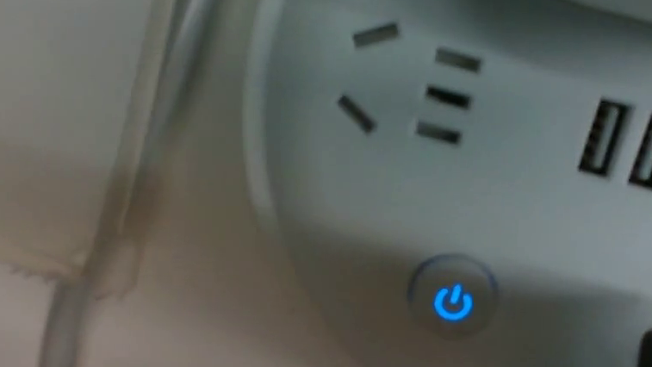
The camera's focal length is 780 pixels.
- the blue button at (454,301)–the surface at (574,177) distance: 3.0 cm.
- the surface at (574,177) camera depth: 12.5 cm.
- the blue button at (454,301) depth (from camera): 13.4 cm.
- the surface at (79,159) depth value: 13.1 cm.
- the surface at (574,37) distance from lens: 12.0 cm.
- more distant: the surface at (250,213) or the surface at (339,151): The surface at (250,213).
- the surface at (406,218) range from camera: 13.2 cm.
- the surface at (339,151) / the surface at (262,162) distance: 1.4 cm.
